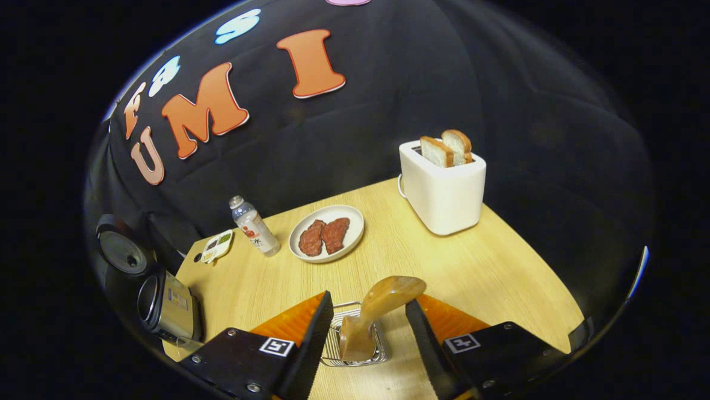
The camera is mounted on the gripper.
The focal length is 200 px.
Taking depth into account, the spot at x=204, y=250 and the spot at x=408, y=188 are 769 millimeters apart.
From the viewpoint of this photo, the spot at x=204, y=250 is 557 millimeters away.
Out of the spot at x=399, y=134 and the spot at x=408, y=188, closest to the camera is the spot at x=408, y=188.
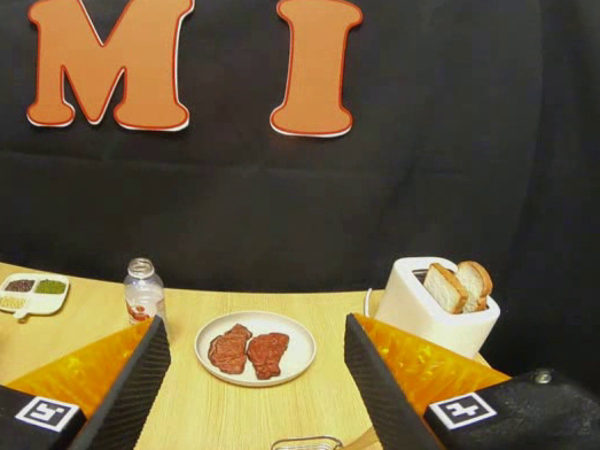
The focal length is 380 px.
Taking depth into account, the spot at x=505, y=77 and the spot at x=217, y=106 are 642 millimeters apart.
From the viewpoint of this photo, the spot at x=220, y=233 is 741 millimeters away.
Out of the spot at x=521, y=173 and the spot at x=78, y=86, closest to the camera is the spot at x=78, y=86.
